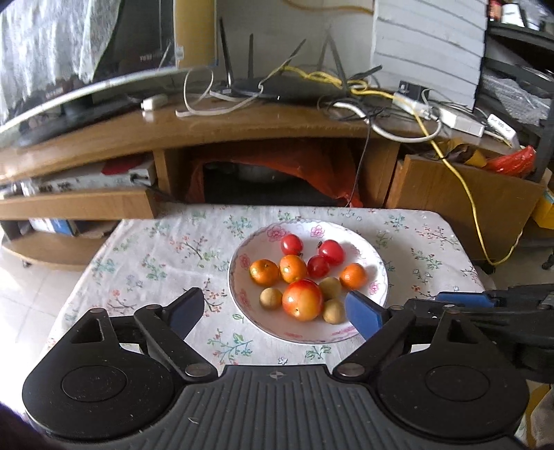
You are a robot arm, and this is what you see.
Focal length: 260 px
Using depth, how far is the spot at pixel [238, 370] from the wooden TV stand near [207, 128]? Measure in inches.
14 in.
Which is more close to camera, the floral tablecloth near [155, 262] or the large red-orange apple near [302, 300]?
The large red-orange apple.
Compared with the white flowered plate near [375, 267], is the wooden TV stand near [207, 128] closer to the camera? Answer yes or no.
No.
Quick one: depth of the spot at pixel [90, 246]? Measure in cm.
54 cm.
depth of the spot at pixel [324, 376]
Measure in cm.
6 cm.
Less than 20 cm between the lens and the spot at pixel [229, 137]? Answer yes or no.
No.
